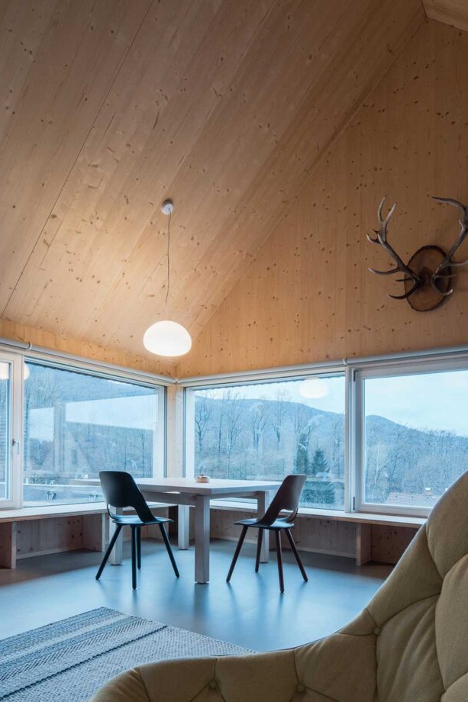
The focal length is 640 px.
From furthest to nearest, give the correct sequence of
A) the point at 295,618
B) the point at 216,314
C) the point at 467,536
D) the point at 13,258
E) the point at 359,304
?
the point at 216,314, the point at 359,304, the point at 13,258, the point at 295,618, the point at 467,536

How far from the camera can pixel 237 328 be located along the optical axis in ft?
21.9

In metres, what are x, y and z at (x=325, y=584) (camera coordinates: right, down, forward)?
(0.65, 1.65, 4.65)

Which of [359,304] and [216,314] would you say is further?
[216,314]

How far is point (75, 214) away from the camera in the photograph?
478 centimetres

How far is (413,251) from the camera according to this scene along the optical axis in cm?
548

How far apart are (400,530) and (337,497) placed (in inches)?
26.7

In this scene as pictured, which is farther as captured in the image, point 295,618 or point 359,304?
point 359,304

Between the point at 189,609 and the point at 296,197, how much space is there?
3926mm

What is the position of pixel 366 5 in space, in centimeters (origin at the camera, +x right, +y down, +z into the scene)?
(104, -271, 486)

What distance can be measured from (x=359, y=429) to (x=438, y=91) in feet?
10.0

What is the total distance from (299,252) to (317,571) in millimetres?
2898

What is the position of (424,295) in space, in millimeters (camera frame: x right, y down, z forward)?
(1599, -470, 5389)

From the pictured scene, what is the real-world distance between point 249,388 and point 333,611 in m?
3.05

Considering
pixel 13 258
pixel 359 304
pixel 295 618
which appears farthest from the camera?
pixel 359 304

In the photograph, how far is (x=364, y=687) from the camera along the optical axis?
1.27 meters

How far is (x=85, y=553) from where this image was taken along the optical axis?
18.8 ft

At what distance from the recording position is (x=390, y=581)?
4.43 feet

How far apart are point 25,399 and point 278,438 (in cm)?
249

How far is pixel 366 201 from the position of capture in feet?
19.0

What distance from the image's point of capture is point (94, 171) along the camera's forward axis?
4.57 meters

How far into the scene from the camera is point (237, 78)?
466 centimetres

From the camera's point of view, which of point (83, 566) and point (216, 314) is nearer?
point (83, 566)
